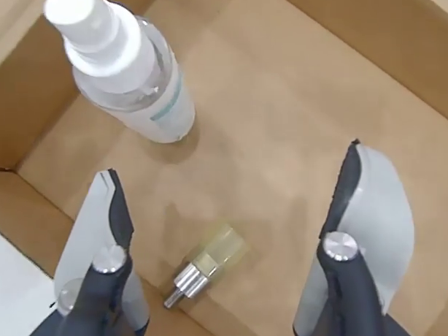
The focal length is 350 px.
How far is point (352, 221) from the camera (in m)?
0.095
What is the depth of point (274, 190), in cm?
22.2
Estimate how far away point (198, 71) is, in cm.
22.8
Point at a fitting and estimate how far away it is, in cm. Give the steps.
Position in the image: (209, 265)
Opposite edges: (167, 308), (238, 233)
Span in the image = sqrt((238 - 167)**2 + (308 - 233)**2) = 103 px
True span ~ 6.0 cm
Distance from the camera = focal length * true span / span in the image = 350 * 6.0 / 103 = 20.4 cm
